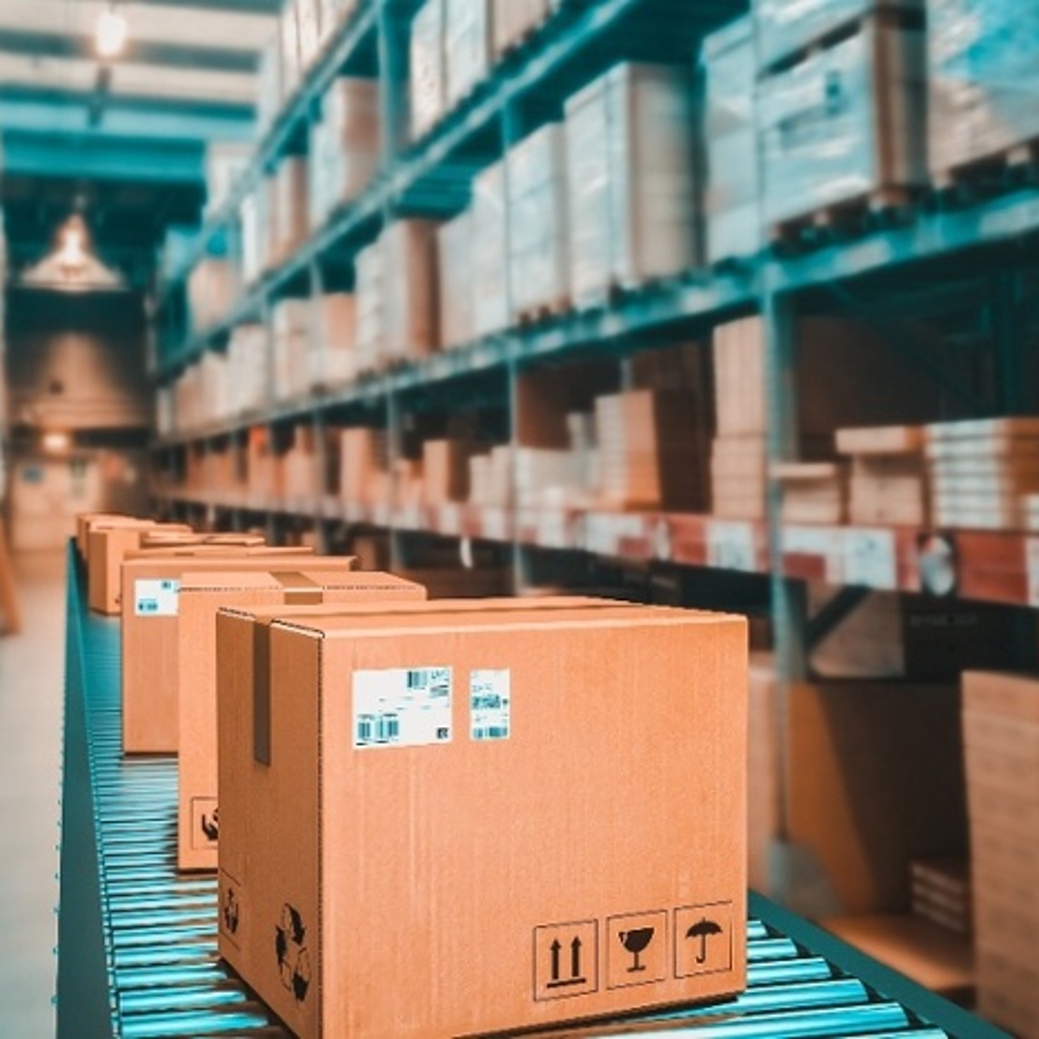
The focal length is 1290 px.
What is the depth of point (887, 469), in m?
2.797
